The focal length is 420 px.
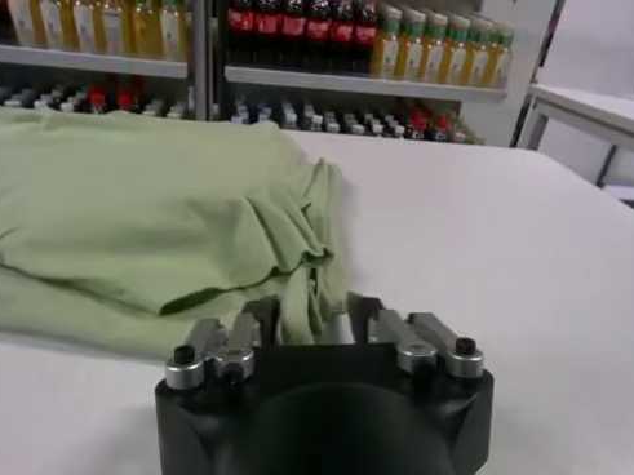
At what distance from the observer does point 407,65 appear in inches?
50.23

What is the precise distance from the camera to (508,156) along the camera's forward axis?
0.52 meters

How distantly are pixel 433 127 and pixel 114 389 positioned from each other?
133.9cm

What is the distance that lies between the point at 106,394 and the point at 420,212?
269mm

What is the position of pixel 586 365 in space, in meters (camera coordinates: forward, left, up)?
(0.222, -0.145, -0.069)

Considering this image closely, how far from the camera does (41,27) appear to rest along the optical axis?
3.702ft

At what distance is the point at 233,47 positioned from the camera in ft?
3.97

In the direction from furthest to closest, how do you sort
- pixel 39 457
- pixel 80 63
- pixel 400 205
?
pixel 80 63 → pixel 400 205 → pixel 39 457

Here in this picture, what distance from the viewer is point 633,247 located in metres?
0.35

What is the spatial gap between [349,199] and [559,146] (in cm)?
220.8

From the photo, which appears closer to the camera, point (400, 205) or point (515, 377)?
point (515, 377)

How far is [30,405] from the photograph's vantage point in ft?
0.59

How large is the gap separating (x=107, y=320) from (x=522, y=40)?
1452mm

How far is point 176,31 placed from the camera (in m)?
1.17

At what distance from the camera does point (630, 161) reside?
2154 mm

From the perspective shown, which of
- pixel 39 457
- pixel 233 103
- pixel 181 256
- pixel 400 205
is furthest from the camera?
pixel 233 103

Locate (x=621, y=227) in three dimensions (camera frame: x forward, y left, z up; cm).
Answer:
(37.5, -27.7, 0.9)

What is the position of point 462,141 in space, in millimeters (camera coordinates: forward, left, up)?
(1386, -483, 318)

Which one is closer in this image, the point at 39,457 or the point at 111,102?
the point at 39,457

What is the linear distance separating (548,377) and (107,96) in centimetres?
142.7

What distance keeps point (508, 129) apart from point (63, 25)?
1348mm

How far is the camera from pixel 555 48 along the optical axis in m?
1.92

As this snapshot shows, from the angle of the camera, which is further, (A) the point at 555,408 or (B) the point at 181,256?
(B) the point at 181,256
